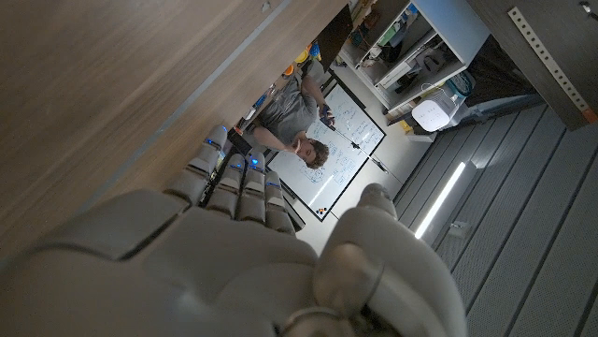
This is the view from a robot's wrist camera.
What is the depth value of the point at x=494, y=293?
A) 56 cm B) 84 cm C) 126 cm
C
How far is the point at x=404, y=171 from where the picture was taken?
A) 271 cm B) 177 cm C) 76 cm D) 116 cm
A
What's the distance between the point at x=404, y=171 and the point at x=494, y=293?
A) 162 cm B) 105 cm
A
